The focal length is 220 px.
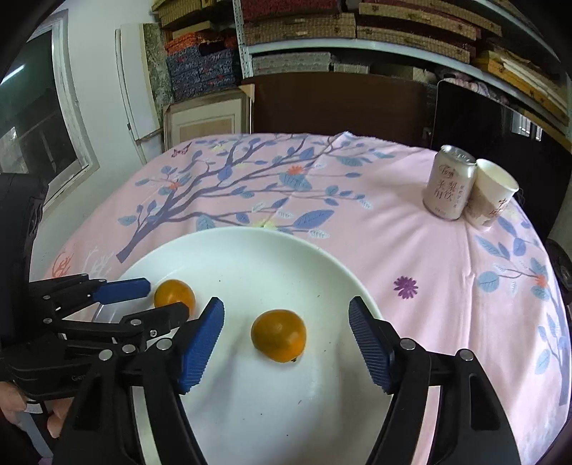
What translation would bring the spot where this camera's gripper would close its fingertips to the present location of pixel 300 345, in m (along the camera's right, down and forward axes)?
(0.007, 0.031, 0.006)

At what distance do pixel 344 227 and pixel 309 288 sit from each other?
0.343 feet

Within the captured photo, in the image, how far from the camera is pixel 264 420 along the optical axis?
11.6 cm

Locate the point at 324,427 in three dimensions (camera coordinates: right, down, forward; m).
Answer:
(0.024, 0.122, 0.107)

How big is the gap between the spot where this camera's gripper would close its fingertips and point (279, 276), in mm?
63

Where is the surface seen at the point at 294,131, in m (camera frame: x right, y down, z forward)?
(0.034, -0.552, 0.988)

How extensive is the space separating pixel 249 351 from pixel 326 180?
26.1 cm

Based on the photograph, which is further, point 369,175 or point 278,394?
point 369,175

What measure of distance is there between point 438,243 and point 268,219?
21.5cm

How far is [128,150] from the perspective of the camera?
39.14 inches

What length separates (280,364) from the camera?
14.5 centimetres

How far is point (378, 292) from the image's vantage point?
0.616 feet

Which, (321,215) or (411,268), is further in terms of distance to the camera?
(321,215)

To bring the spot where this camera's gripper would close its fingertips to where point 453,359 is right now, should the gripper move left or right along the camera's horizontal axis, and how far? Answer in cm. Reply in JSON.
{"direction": "right", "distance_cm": 6.1}

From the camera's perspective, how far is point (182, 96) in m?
1.099

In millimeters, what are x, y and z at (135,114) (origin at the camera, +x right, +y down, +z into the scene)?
(-934, -792, 936)

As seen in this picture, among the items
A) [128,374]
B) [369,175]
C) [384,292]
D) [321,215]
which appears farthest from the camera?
[369,175]

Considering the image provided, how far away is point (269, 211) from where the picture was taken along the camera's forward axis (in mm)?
286

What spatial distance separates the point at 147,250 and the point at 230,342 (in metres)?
0.180

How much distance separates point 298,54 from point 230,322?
1139mm

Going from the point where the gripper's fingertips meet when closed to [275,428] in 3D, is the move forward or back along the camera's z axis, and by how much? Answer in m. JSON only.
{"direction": "back", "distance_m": 0.018}

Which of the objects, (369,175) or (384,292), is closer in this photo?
(384,292)

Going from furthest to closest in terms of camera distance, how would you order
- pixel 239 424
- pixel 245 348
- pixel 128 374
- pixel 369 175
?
pixel 369 175 > pixel 245 348 > pixel 239 424 > pixel 128 374

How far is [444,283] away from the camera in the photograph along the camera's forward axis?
0.182 m

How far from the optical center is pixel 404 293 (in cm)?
18.3

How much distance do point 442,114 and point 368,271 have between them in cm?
88.6

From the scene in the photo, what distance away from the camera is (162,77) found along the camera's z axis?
0.963 m
